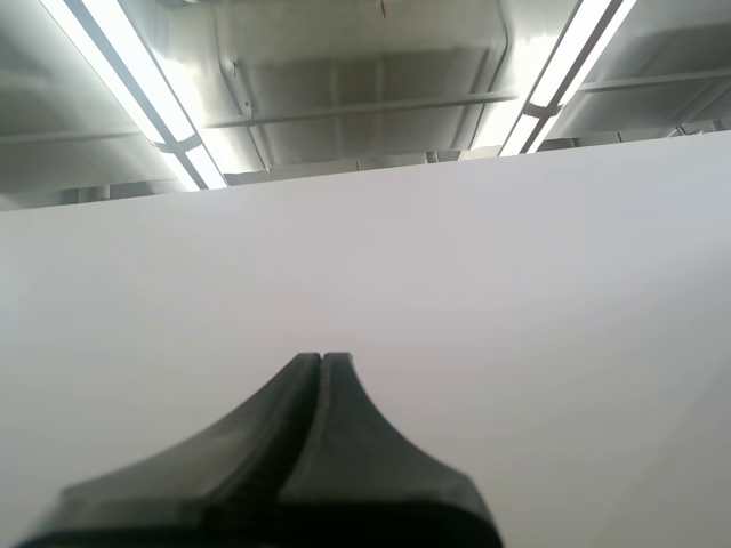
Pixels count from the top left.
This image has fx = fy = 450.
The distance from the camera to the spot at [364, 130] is 206.3 centimetres.
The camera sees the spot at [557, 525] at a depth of 51.3 centimetres.
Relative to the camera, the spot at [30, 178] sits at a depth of 222.7 centimetres.
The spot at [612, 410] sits 54.9 centimetres from the camera.
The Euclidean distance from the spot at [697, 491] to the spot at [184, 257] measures 70.6 centimetres.
